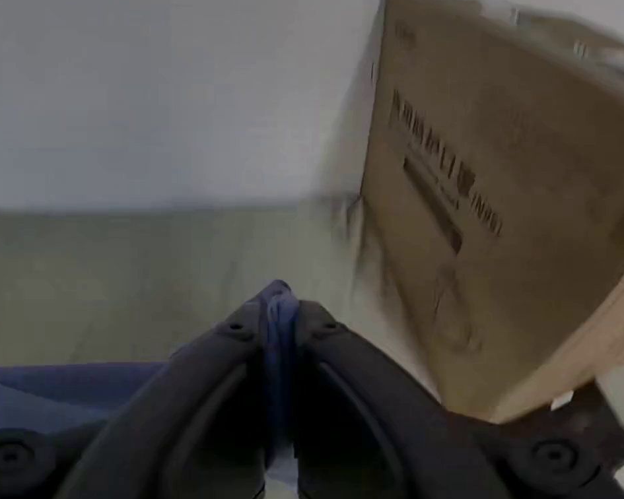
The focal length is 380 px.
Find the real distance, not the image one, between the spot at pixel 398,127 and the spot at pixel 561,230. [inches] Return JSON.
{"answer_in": 15.9}
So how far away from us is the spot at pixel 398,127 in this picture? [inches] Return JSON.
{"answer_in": 25.5}
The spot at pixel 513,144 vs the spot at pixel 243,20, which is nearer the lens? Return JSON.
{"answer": "spot at pixel 513,144"}
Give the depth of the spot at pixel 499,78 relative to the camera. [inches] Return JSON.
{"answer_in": 14.2}
